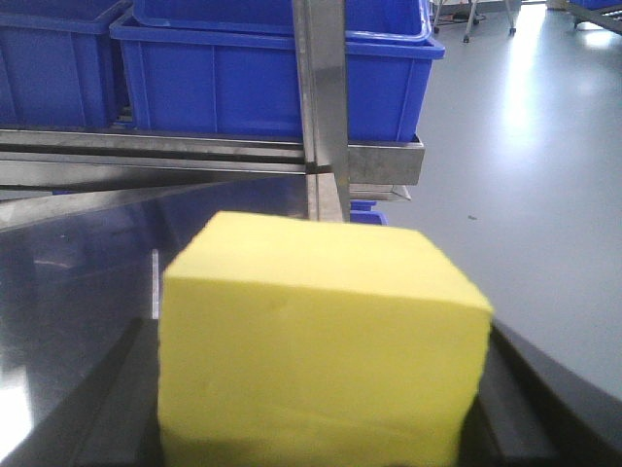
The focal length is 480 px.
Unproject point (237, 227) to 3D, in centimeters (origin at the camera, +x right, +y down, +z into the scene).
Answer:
(-1.5, 0.2, 9.9)

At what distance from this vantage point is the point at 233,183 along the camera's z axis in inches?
26.85

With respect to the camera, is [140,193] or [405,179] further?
[405,179]

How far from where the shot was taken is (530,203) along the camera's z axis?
6.624ft

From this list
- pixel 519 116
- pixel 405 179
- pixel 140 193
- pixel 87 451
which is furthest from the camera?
pixel 519 116

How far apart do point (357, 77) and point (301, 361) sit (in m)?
0.672

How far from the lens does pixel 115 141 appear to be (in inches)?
28.10

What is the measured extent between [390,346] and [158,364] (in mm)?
44

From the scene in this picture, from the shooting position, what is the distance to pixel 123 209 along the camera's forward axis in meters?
0.621

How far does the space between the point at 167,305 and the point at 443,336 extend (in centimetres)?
4.3

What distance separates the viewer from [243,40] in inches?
26.50

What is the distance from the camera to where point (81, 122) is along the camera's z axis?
74.9 cm

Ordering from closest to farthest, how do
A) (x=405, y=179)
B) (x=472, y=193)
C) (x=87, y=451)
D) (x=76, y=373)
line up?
(x=87, y=451) < (x=76, y=373) < (x=405, y=179) < (x=472, y=193)

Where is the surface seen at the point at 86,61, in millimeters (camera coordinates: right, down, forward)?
(-324, -226, 702)

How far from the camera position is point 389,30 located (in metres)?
0.892

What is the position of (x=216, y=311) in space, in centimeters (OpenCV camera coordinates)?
(-1.5, 1.5, 7.4)

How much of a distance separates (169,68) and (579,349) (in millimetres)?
1346

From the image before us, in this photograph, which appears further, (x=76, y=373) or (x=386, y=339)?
(x=76, y=373)

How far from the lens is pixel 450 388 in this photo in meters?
0.081

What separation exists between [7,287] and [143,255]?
130mm

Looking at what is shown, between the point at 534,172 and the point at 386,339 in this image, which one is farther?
the point at 534,172

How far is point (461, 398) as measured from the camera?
0.082m
